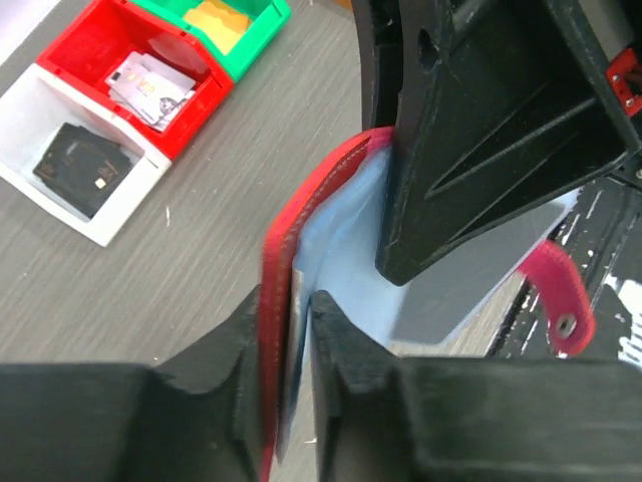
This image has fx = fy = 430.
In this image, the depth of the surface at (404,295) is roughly 0.180 metres.
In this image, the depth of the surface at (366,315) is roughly 0.171 metres.
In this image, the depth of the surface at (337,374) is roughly 0.075 metres.
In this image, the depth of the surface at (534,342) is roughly 0.452 metres.
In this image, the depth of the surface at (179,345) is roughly 0.452 metres.
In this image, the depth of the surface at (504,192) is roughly 0.138 metres.
